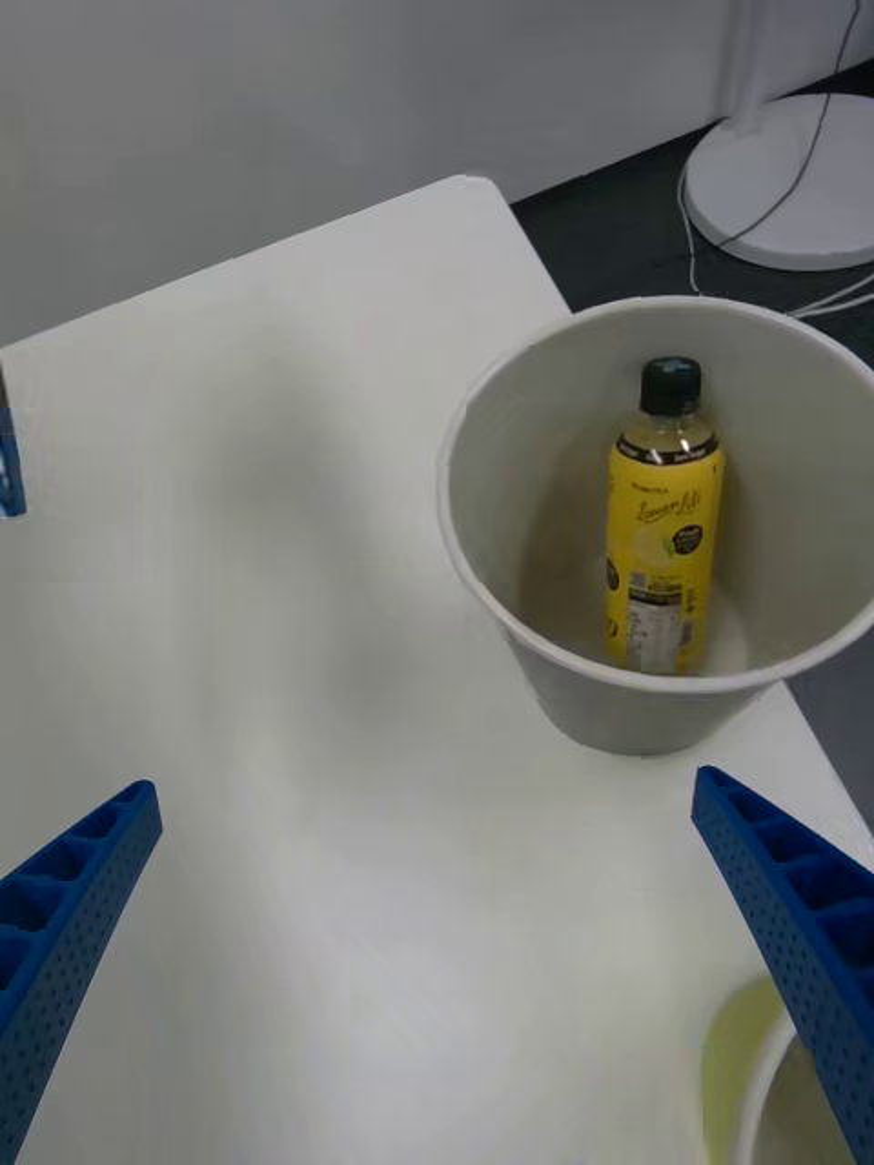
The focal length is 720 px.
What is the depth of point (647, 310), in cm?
36.2
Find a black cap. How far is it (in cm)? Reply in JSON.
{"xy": [669, 386], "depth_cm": 37.8}
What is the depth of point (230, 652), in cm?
58.5
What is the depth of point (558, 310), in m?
0.69
